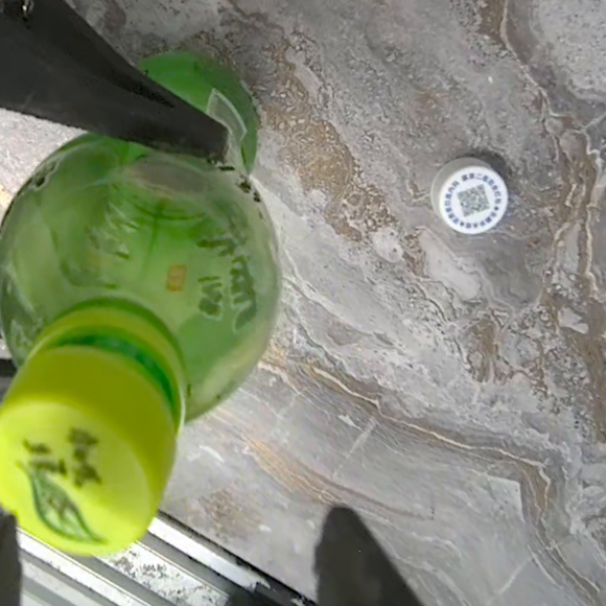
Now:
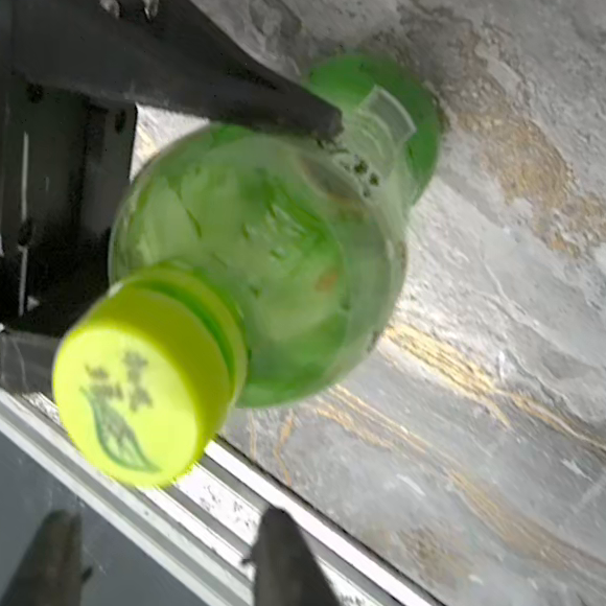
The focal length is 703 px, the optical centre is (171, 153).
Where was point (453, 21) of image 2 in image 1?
[267, 26]
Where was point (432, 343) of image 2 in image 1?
hidden
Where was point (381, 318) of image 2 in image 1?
[262, 322]
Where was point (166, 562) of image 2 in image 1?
out of view
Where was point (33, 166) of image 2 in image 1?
out of view
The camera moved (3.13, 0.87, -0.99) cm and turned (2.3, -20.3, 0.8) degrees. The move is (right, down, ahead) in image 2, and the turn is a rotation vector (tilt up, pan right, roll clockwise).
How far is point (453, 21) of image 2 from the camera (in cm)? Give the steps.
In image 1: (267, 26)
Lens distortion: small, but non-square pixels can throw off triangulation
Depth by eye: about 29.0 cm
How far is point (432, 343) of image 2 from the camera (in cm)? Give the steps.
In image 1: hidden, so can't triangulate
Depth by eye: about 31.8 cm
